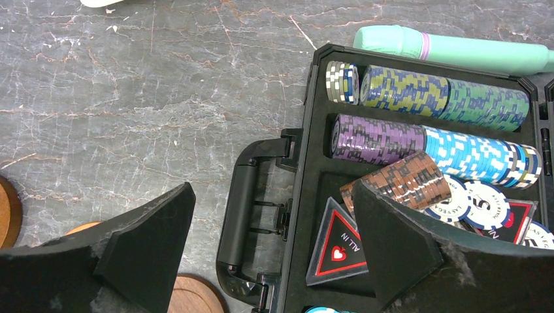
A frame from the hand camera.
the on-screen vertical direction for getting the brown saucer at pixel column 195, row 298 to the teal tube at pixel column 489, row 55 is up
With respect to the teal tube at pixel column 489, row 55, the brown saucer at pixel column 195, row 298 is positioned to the left in the frame.
